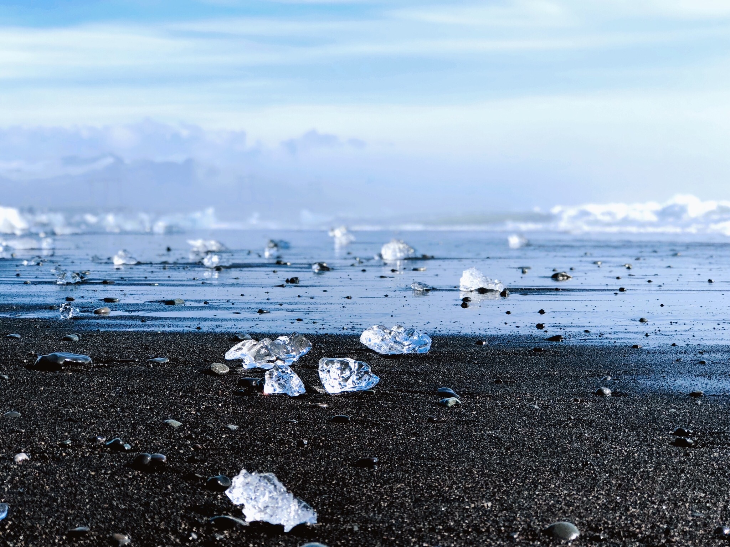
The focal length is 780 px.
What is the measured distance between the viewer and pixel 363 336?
7246 millimetres

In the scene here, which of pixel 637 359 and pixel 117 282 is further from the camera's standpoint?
pixel 117 282

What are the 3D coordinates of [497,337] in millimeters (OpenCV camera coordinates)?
(1392, 673, 8164)

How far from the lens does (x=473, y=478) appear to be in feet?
12.2

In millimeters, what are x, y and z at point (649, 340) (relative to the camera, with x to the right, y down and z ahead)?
(2931, 691, 8031)

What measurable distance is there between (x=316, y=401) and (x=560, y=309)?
20.6ft

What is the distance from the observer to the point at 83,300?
11445 millimetres

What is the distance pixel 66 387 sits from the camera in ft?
17.5

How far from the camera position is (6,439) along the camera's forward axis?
13.4 feet

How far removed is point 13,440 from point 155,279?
11757mm

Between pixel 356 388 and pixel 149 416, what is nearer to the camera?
pixel 149 416

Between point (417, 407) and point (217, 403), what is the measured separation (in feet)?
4.26

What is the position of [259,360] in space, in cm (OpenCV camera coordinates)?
(-85, 70, 627)

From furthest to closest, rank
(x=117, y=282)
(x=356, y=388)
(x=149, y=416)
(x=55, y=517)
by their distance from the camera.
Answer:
(x=117, y=282)
(x=356, y=388)
(x=149, y=416)
(x=55, y=517)

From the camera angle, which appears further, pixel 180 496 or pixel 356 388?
pixel 356 388

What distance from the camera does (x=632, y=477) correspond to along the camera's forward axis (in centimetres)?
374

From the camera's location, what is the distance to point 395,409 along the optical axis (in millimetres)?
5016

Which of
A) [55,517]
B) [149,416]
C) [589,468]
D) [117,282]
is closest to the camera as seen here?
[55,517]

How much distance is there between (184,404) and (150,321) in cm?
448

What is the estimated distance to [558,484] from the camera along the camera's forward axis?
363cm

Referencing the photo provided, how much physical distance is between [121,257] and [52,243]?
1610cm

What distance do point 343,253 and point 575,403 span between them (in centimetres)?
2121

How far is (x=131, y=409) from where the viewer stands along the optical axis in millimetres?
4812
